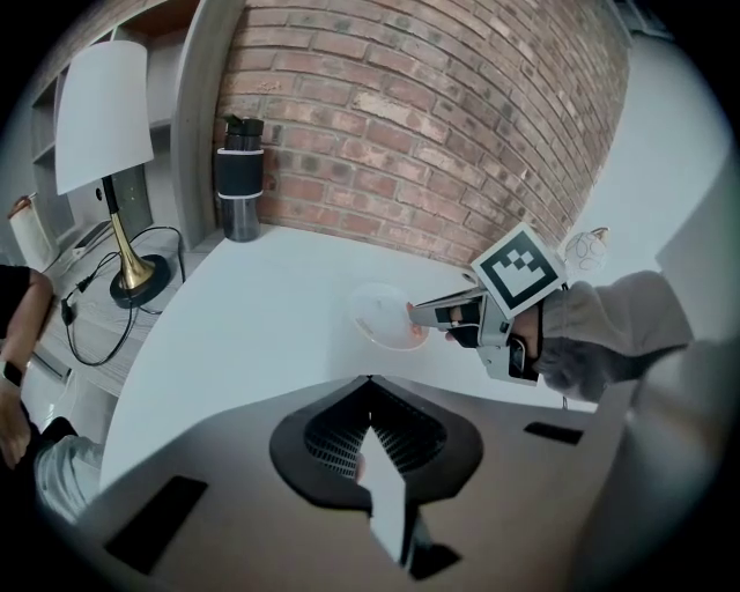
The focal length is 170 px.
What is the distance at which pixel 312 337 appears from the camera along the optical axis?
0.752 ft

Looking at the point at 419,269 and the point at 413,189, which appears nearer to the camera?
the point at 413,189

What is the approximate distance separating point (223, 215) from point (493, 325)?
476 millimetres

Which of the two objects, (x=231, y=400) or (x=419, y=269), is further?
(x=419, y=269)

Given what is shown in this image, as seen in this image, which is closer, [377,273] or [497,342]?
[497,342]

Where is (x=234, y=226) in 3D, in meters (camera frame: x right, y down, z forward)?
(-0.280, -0.140, 0.297)

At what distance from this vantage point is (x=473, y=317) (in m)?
0.173

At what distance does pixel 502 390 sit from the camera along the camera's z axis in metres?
0.246

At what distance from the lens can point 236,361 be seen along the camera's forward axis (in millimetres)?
169

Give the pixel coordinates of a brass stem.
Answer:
[131,258]

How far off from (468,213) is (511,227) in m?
0.221

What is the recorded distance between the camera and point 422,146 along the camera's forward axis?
0.335 m

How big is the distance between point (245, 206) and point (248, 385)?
321 mm

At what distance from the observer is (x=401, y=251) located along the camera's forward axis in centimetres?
53.6

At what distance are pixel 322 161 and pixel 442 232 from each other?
0.394 metres

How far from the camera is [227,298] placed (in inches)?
8.75

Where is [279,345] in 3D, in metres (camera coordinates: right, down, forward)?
(-0.114, 0.066, 0.204)

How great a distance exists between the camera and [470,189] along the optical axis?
416mm
